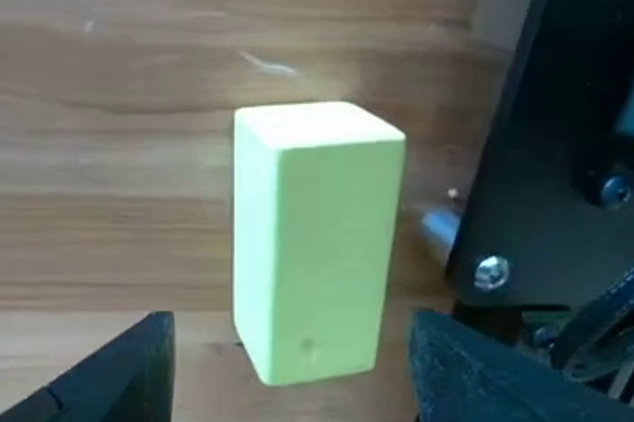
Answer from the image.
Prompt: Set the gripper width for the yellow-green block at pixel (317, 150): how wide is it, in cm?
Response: Approximately 3.8 cm.

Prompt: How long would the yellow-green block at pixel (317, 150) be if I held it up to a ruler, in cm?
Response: Approximately 6.6 cm.

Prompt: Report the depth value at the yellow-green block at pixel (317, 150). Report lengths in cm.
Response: Approximately 11.9 cm.

